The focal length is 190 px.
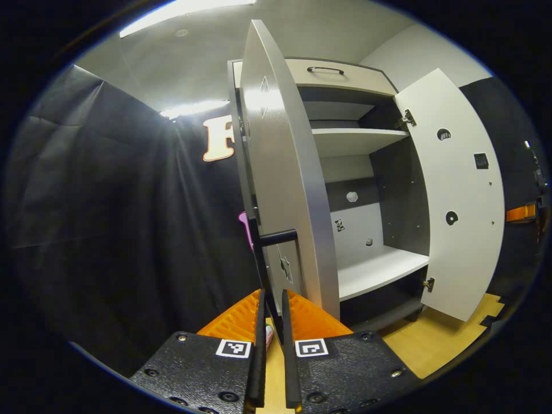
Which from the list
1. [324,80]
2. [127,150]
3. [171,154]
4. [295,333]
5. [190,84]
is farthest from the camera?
[190,84]

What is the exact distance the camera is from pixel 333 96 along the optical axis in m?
0.342

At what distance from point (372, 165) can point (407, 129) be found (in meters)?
0.220

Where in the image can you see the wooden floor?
(441, 345)

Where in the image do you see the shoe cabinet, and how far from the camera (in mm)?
(361, 140), 383 mm

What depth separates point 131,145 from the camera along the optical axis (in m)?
0.485

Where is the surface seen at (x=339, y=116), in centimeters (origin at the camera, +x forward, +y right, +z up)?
(46.9, 19.1, 31.0)

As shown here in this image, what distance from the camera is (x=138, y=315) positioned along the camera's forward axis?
13.91 inches

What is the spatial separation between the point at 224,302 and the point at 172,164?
2.109 ft

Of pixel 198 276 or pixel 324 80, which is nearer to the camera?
pixel 324 80

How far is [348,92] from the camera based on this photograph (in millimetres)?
323

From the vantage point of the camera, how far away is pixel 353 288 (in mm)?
360

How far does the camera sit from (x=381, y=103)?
373 mm

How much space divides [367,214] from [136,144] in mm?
886

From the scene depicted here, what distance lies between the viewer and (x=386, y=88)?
1.051 feet

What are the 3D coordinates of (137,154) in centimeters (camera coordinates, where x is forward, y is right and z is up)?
(50.5, -50.5, 22.1)

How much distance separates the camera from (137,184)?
0.491m

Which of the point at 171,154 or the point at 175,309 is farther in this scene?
the point at 171,154

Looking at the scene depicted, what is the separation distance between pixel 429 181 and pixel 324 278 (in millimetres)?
444
